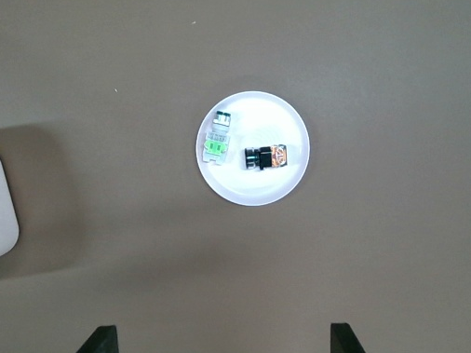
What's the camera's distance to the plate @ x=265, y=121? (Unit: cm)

59.2 centimeters

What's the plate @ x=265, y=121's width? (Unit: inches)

7.3 inches

